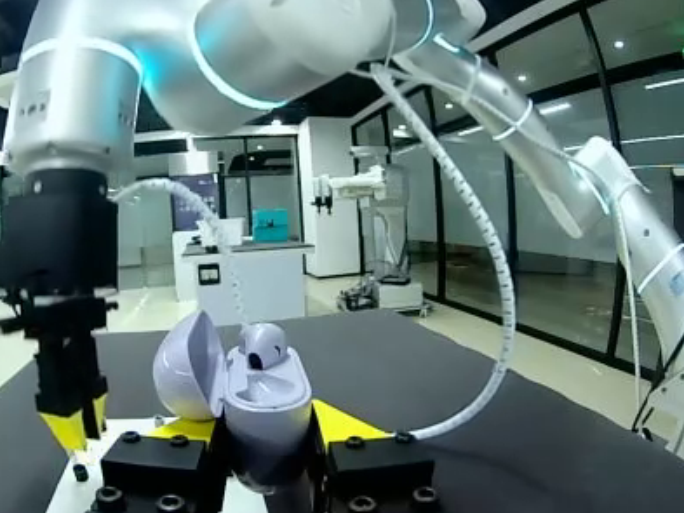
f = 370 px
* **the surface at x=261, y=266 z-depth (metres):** 2.4
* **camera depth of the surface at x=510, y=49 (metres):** 2.3
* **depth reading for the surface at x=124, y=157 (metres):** 0.2
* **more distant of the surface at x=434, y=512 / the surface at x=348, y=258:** surface at x=348, y=258
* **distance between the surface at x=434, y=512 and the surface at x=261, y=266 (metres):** 2.4
